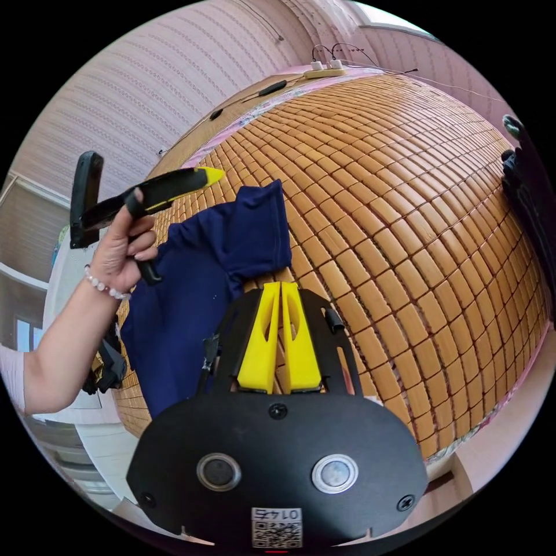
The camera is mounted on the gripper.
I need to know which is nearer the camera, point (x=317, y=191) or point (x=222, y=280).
Point (x=317, y=191).
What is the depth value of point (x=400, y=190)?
16.0cm.
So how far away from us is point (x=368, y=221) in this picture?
17.5cm.
